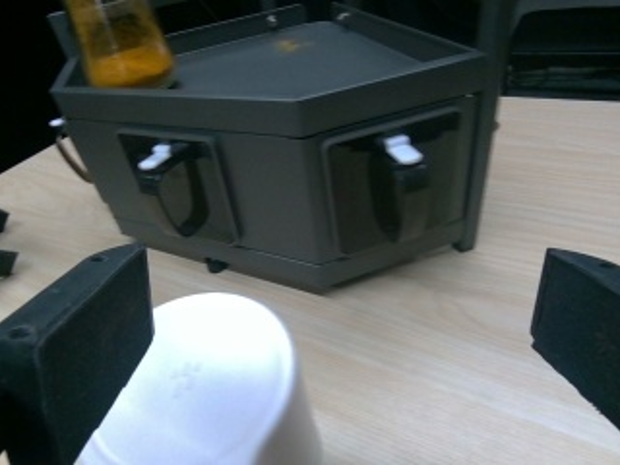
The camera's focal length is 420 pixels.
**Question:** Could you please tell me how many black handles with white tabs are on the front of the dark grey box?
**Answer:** There are two black handles with white tabs.

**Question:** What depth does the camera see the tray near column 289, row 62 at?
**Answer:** 34 centimetres

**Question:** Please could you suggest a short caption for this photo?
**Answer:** Gripper's view of a dark countertop unit

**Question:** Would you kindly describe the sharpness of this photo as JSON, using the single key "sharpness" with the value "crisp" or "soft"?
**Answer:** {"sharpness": "soft"}

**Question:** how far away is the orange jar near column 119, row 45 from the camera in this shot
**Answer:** 29 centimetres

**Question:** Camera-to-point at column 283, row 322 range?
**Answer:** 28 centimetres

